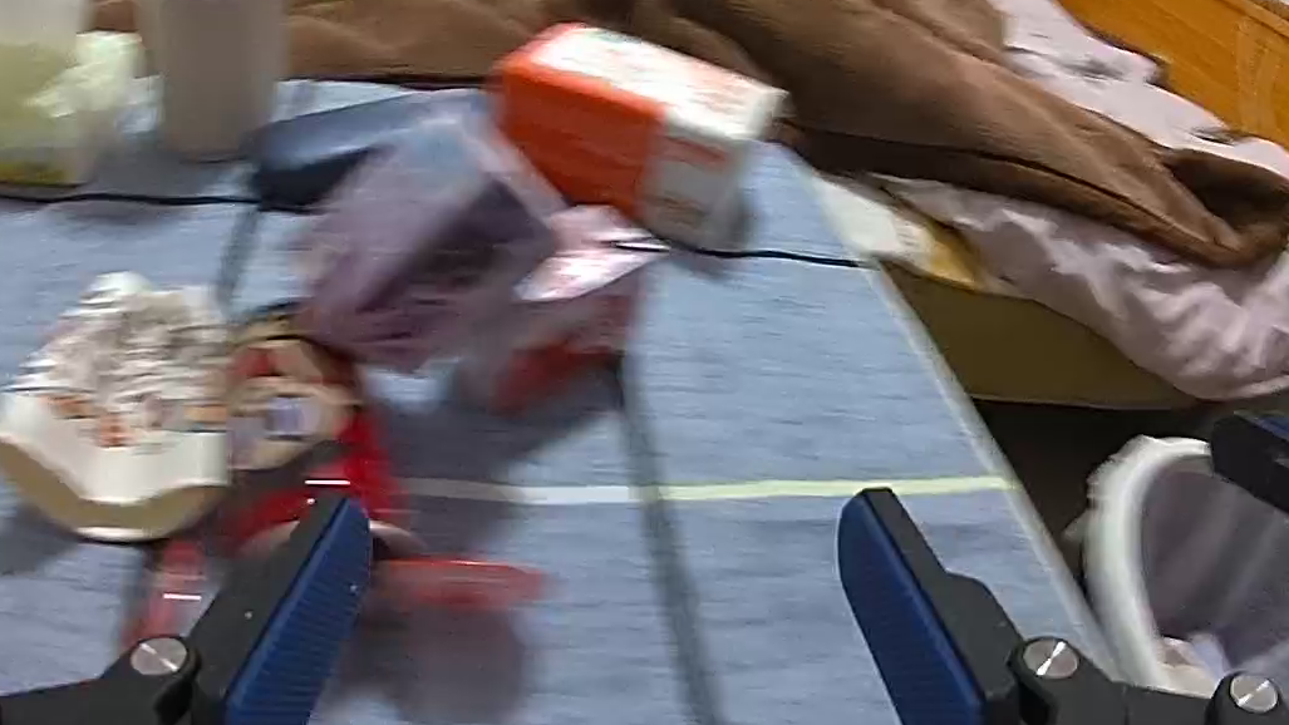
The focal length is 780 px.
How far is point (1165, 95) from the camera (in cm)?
113.7
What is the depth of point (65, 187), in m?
0.320
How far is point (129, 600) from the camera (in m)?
0.179
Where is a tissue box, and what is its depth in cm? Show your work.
Location: (643, 127)
Edges: (496, 78), (740, 170)
Size in pixels = sqrt((740 - 496)**2 + (170 - 78)**2) = 261 px
Physical size ~ 12.7 cm
Depth = focal length * physical size / size in pixels = 780 * 12.7 / 261 = 38.0 cm
